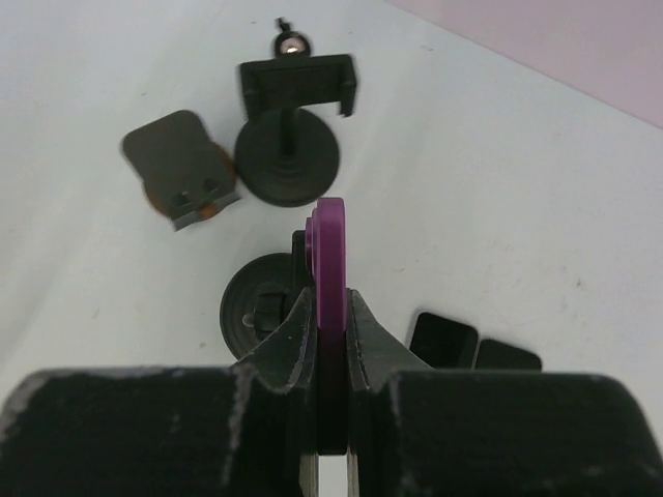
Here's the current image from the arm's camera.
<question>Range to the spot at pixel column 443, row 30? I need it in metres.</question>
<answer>Approximately 0.495 metres.</answer>
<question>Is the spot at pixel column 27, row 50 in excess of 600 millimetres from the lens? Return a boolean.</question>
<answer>false</answer>
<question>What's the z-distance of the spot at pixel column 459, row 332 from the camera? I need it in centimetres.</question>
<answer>It's roughly 41.6 centimetres from the lens.</answer>
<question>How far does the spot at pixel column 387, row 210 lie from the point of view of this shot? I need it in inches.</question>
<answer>Roughly 17.3 inches.</answer>
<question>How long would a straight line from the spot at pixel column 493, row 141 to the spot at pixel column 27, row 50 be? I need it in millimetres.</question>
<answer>Around 520 millimetres, point to point.</answer>
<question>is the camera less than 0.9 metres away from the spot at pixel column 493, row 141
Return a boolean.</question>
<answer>true</answer>
